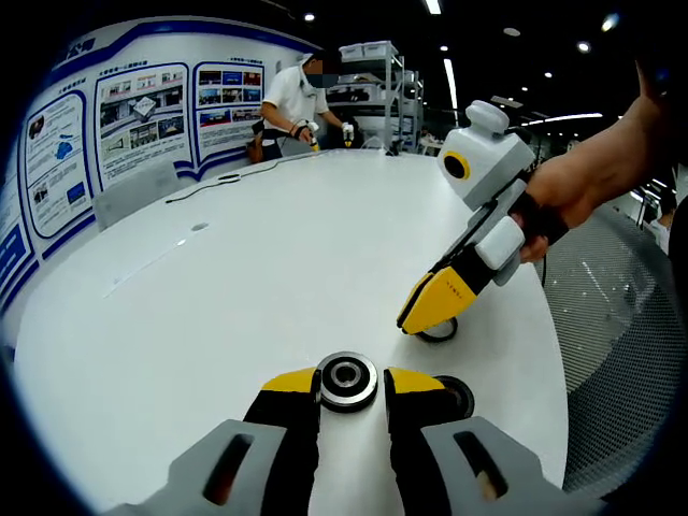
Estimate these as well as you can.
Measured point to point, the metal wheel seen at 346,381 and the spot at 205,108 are 2.51 m apart.
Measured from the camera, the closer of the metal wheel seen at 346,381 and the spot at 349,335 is the metal wheel seen at 346,381.
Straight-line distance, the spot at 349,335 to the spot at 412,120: 3.76 m.
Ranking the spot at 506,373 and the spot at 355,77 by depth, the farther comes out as the spot at 355,77.
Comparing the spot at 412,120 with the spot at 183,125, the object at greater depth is the spot at 412,120.
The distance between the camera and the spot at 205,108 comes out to 1.50 m.
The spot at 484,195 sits 0.16 m from the camera.
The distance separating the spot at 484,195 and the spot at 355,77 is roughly 4.07 m.
